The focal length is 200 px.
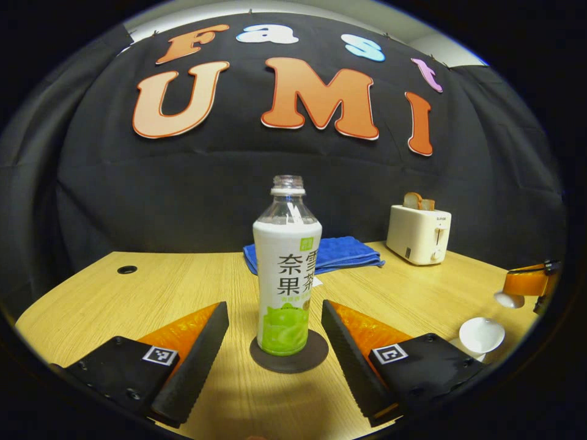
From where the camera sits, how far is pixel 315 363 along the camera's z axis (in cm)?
16.0

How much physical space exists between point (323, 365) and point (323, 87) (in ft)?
2.47

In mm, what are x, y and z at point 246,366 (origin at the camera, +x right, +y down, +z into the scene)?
(-47, 188, 157)

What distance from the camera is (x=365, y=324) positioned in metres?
0.10

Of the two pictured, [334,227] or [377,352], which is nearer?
[377,352]

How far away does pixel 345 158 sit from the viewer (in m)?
0.57

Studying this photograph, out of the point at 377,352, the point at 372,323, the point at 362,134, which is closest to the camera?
the point at 377,352

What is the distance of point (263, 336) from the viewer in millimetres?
173

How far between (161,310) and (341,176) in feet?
1.96

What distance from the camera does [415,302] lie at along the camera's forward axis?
28.0 centimetres

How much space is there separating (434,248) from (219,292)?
52.7 cm

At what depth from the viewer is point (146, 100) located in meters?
0.37

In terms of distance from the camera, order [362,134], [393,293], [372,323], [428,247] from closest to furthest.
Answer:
[372,323]
[393,293]
[428,247]
[362,134]

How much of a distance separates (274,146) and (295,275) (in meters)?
0.46

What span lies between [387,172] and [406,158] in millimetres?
120

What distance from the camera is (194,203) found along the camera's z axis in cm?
49.1

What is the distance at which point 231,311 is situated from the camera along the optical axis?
0.876ft

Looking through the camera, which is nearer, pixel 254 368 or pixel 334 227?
pixel 254 368

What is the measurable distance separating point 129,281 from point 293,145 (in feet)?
1.90

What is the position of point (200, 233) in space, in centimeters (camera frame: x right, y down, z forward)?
(-26.5, 4.4, 51.1)

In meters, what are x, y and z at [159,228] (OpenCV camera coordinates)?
(-0.390, 0.026, 0.473)

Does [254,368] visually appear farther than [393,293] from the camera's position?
No

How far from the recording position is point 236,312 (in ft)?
0.88
